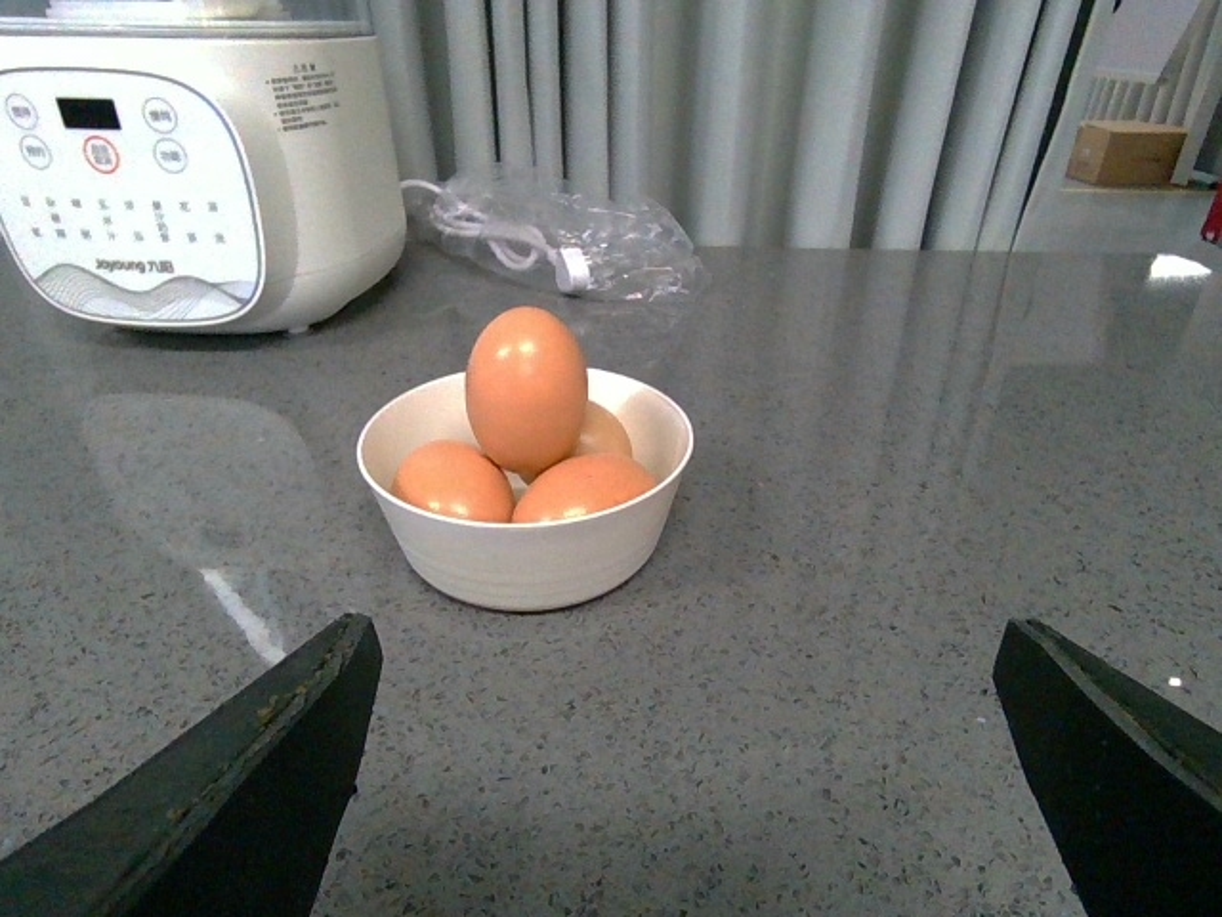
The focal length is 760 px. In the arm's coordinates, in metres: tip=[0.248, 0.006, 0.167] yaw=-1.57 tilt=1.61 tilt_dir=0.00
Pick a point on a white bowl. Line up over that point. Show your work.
White bowl: at (524, 545)
Spot straight below the gripper: below the image
Error right in the image ≈ -0.036 m
Error up in the image ≈ 0.112 m
Image right, in the arm's axes = (cos(yaw), sin(yaw)) = (cos(-1.57), sin(-1.57)) = (0.001, -1.000)
Image up, in the arm's axes = (-sin(yaw), cos(yaw)) = (1.000, 0.001)
Move = error right × image right + error up × image up = -0.036 × (0.001, -1.000) + 0.112 × (1.000, 0.001) = (0.112, 0.036) m
New position = tip + move = (0.248, 0.006) + (0.112, 0.036) = (0.360, 0.042) m
Length of the move = √(0.112² + 0.036²) = 0.118 m
Lined up to begin with (within 0.02 m)? 0.118 ≥ 0.02, so no
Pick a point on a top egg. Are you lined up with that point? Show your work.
Top egg: at (524, 388)
Spot straight below the gripper: below the image
Error right in the image ≈ -0.038 m
Error up in the image ≈ 0.157 m
Image right, in the arm's axes = (cos(yaw), sin(yaw)) = (cos(-1.57), sin(-1.57)) = (0.001, -1.000)
Image up, in the arm's axes = (-sin(yaw), cos(yaw)) = (1.000, 0.001)
Move = error right × image right + error up × image up = -0.038 × (0.001, -1.000) + 0.157 × (1.000, 0.001) = (0.157, 0.038) m
New position = tip + move = (0.248, 0.006) + (0.157, 0.038) = (0.405, 0.044) m
Length of the move = √(0.157² + 0.038²) = 0.162 m
Lined up (within 0.02 m)? 0.162 ≥ 0.02, so no
